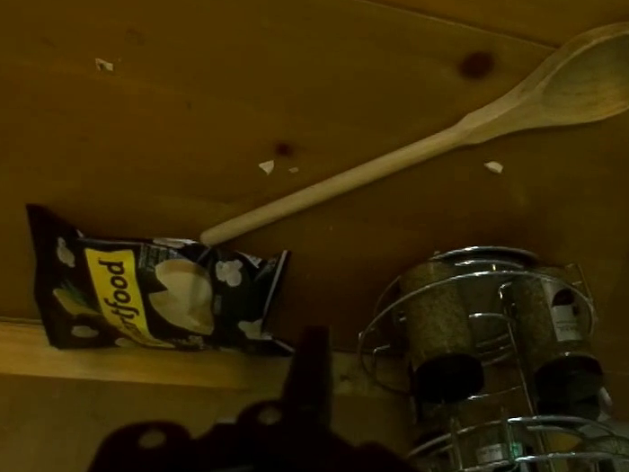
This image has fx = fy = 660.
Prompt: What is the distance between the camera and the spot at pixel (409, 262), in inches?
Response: Approx. 19.0 inches.

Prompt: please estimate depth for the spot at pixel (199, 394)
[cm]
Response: Approx. 51.1 centimetres.

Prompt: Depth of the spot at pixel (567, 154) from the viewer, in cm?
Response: Approx. 40.4 centimetres.

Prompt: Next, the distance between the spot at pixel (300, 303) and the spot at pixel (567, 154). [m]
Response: Approx. 0.229 metres.

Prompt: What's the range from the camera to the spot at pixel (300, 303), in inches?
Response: Approx. 20.4 inches.

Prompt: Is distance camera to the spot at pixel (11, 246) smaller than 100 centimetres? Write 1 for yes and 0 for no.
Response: 1

